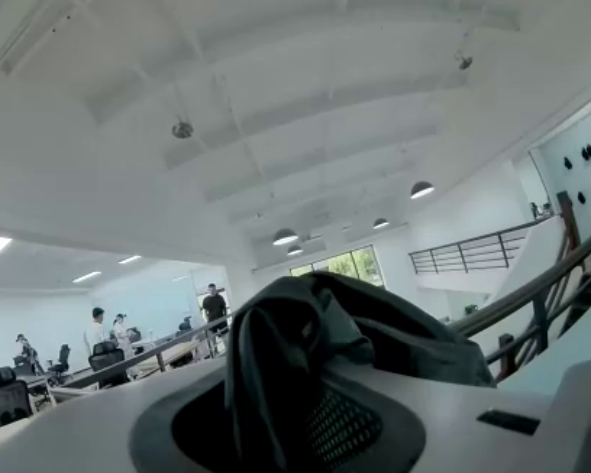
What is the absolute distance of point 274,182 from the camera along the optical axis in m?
4.78

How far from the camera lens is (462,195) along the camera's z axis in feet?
16.41

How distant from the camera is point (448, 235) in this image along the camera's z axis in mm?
5797

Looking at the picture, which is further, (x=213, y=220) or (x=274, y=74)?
(x=213, y=220)

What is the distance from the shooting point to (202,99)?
2.28 metres

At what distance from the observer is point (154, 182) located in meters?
2.77

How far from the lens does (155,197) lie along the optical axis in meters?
2.75

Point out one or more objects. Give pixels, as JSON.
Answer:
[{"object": "dark cloth", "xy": [381, 327]}]

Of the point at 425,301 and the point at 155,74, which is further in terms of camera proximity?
the point at 425,301

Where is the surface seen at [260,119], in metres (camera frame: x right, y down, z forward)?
(-0.495, -1.762, 3.046)

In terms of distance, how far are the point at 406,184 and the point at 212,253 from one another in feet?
20.28

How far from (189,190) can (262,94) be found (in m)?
2.18

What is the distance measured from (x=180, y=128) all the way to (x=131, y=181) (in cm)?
126.2

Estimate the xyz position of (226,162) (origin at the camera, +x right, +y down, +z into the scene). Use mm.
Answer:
(-1222, -1359, 3756)

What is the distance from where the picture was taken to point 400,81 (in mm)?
2954

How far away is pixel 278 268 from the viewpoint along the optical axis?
7.56m

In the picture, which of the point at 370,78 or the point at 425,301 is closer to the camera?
the point at 370,78

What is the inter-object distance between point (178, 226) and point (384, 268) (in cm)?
694.9
